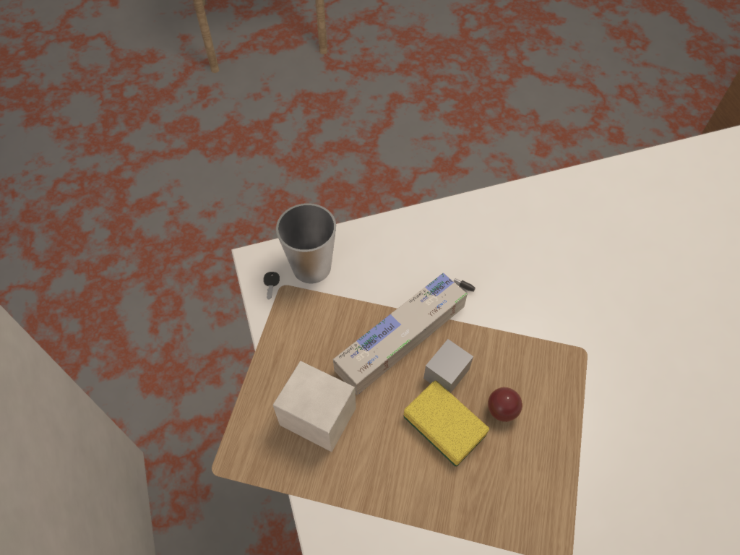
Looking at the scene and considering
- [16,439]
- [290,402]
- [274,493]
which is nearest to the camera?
[290,402]

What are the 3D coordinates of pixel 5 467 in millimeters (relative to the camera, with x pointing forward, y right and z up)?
(823, -462, -240)

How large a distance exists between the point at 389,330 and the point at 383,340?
0.016 metres

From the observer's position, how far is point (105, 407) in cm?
158.1

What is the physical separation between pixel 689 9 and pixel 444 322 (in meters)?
2.126

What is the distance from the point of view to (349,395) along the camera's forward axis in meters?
0.771

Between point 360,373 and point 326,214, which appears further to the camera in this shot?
point 326,214

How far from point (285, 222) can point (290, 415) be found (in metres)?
0.271

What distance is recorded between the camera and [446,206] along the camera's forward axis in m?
1.014

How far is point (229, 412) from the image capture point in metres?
1.573

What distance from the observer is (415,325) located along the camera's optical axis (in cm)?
85.9

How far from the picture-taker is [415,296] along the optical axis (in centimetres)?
88.3

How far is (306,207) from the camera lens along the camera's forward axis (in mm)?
894

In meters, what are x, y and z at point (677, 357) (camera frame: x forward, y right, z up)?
(0.875, 0.414, -0.107)

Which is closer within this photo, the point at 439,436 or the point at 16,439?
the point at 439,436

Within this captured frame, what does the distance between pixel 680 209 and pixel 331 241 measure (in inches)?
21.86

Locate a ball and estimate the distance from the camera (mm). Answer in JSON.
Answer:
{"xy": [504, 404], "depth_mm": 796}

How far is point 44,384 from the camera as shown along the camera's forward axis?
40.30 inches
